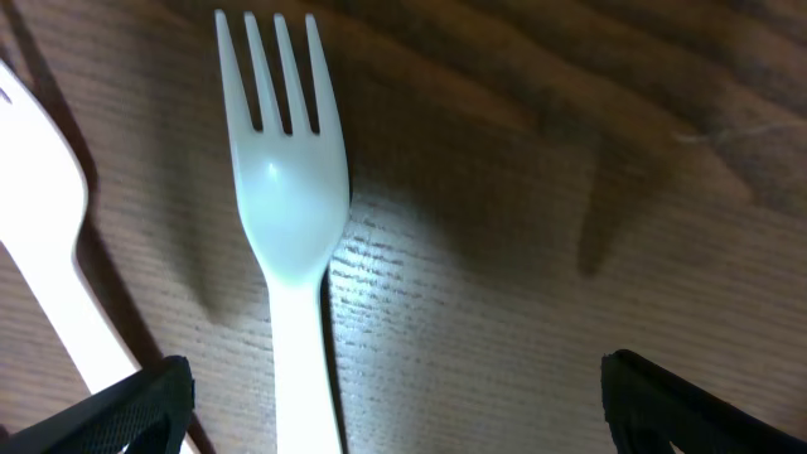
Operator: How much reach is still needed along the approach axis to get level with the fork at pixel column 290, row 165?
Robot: 0.019 metres
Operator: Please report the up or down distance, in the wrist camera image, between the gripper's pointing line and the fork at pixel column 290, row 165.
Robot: up 0.044 metres
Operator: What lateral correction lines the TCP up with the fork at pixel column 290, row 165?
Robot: left 0.025 metres
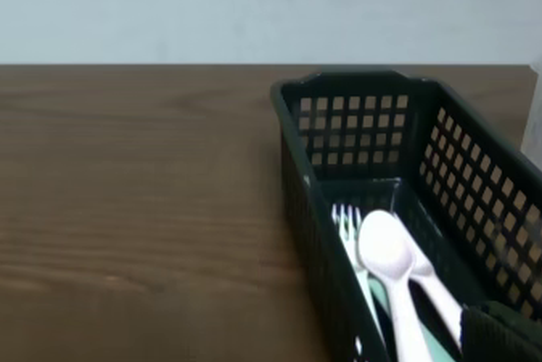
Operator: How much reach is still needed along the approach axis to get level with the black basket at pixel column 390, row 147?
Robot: 0.289 metres
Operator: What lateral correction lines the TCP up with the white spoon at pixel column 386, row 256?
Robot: right 0.108 metres
